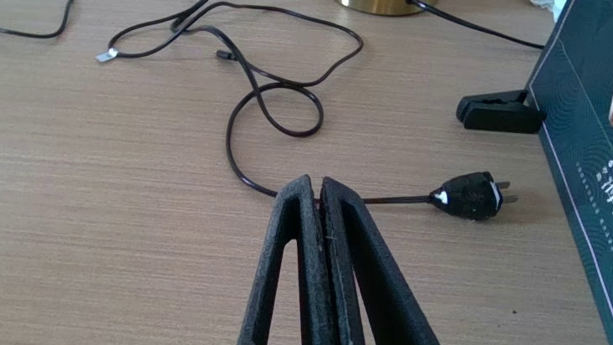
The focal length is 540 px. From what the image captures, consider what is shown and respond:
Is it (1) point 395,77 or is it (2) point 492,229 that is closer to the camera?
(2) point 492,229

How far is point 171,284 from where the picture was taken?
1.012 ft

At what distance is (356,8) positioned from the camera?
1.776 ft

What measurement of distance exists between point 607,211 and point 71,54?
42.0 cm

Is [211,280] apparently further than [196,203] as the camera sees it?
No

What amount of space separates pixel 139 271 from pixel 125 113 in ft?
0.485

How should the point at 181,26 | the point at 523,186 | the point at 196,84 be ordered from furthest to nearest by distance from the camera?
the point at 181,26
the point at 196,84
the point at 523,186

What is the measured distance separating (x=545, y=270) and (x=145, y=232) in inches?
9.88

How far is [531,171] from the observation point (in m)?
0.401

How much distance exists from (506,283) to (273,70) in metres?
0.252

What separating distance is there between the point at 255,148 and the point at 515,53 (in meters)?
0.266

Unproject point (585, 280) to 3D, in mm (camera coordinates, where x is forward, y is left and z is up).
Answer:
(336, -171, -67)

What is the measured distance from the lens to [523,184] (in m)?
0.391

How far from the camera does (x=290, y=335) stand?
0.953 ft

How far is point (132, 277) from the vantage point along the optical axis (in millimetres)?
310

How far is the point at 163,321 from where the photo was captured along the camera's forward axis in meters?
0.291

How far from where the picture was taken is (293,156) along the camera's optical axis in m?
0.393

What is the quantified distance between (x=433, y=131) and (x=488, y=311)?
6.13 inches

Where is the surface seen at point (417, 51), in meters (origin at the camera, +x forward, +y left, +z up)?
(0.497, -0.098, 0.107)

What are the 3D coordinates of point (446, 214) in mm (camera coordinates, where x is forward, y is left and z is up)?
(365, -93, -29)

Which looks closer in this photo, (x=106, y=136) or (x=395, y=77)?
(x=106, y=136)

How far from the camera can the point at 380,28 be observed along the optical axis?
0.520 metres

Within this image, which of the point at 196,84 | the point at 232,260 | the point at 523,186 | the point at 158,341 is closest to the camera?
the point at 158,341
